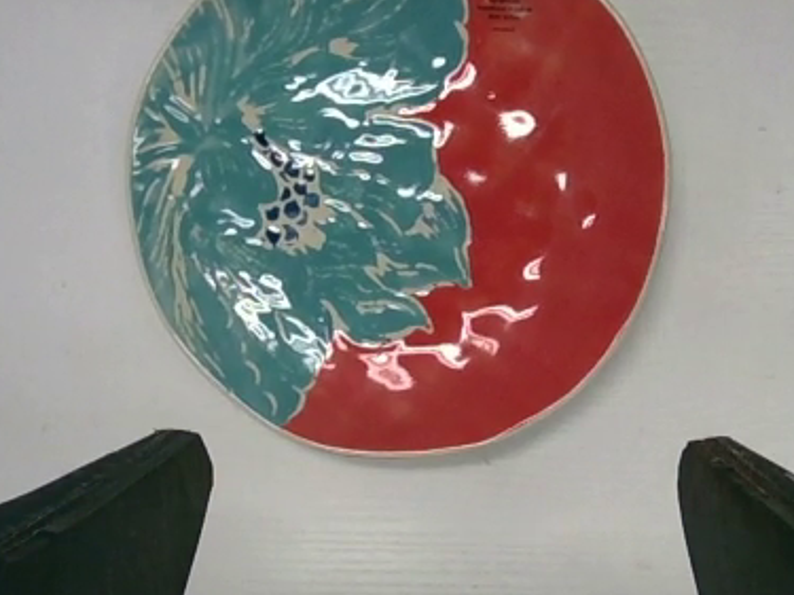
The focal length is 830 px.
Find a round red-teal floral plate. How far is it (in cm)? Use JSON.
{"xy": [401, 142], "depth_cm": 33.6}
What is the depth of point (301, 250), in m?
0.340
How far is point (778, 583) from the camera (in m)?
0.105
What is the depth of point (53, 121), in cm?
35.4
